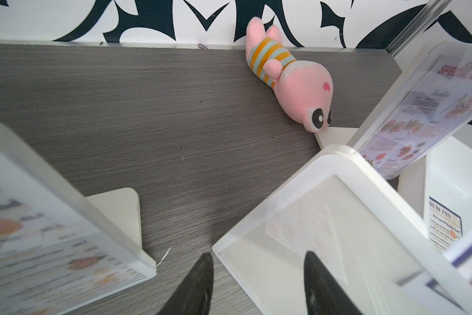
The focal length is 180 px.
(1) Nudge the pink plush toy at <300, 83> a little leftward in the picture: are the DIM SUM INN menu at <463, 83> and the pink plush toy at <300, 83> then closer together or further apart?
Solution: further apart
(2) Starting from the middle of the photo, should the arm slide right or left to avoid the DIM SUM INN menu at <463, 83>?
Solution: left
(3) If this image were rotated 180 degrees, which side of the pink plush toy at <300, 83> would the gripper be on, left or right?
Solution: right
